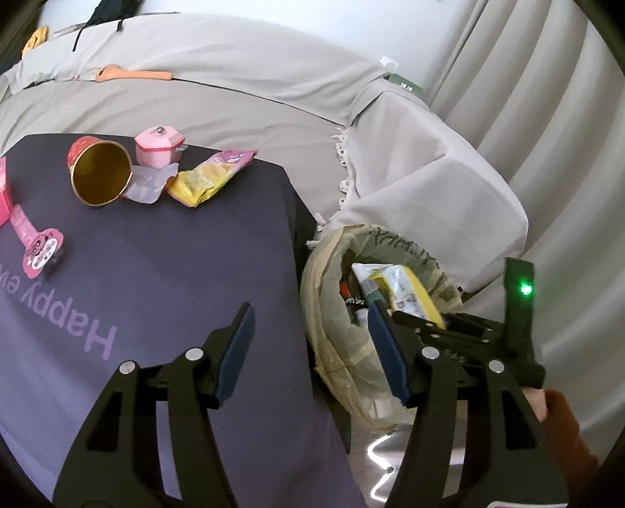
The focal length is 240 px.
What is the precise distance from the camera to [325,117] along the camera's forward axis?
0.750 meters

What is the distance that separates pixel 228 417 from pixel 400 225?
318mm

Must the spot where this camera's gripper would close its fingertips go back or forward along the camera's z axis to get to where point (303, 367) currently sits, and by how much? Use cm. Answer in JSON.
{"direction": "forward", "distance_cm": 3.2}

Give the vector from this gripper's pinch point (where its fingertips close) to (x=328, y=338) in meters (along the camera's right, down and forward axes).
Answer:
(0.016, 0.042, 0.068)

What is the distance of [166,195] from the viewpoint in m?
0.220

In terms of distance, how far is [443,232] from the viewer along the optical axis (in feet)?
1.113

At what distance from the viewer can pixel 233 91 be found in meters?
0.621

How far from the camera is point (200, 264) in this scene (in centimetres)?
18.6

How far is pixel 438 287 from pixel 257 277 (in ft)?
0.866

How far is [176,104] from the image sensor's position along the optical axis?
44.2 cm

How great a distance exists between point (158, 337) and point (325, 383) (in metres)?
0.147

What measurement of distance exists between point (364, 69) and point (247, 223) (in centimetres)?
75.4

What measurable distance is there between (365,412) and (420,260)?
0.230 metres

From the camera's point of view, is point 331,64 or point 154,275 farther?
point 331,64

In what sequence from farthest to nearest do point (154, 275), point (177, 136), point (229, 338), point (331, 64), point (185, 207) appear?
point (331, 64)
point (177, 136)
point (185, 207)
point (154, 275)
point (229, 338)

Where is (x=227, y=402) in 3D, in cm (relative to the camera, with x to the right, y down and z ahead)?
(-5.2, 9.6, 12.3)

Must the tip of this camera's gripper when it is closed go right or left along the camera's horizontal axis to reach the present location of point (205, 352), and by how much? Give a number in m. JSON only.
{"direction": "left", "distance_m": 0.037}

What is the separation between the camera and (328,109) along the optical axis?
0.735 meters

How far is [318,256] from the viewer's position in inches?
10.00

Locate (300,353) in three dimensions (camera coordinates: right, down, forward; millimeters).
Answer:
(-8, 79, 170)

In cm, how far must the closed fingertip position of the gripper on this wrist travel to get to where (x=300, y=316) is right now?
7.2

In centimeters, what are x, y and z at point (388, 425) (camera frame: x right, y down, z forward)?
(7.8, 17.5, 18.2)

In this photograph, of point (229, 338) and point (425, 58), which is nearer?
point (229, 338)

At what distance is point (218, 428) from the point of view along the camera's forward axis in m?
0.108

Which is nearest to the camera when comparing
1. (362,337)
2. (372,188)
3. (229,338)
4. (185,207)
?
(229,338)

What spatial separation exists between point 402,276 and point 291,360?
169mm

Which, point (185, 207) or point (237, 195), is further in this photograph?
point (237, 195)
